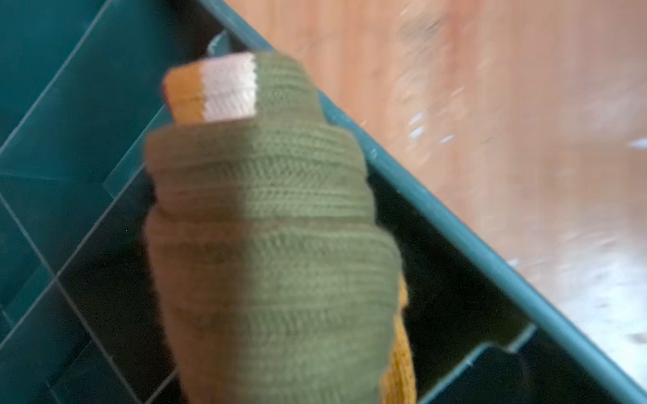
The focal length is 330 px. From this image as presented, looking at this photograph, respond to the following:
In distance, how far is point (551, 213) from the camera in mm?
163

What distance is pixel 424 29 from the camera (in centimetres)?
17.3

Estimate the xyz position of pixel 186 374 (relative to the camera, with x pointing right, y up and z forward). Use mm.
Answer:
(-27, -31, 64)

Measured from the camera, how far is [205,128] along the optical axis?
62mm

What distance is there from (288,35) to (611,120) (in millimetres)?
158

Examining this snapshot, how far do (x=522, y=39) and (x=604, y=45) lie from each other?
0.033 meters

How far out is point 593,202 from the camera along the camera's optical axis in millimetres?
161

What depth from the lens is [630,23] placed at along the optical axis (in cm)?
16.0

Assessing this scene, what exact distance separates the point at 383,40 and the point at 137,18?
0.396ft

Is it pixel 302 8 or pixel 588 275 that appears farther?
pixel 302 8

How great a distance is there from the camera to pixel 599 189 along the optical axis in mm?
161

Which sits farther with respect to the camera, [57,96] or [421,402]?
[57,96]

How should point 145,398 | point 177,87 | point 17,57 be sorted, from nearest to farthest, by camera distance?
point 177,87
point 145,398
point 17,57

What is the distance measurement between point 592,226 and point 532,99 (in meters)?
0.059

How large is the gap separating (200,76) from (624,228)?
0.604ft

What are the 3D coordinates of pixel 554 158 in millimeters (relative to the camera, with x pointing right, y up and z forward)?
(104, 19, 163)

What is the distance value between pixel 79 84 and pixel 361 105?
13.7cm

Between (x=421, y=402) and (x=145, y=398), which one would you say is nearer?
(x=421, y=402)

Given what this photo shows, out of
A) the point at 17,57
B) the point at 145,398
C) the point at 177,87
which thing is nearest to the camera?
the point at 177,87

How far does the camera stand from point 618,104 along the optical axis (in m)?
0.160

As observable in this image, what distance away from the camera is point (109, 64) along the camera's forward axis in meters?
0.145

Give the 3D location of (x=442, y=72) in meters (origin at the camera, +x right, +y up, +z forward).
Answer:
(0.058, 0.061, 0.171)

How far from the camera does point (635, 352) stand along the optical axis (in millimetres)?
158
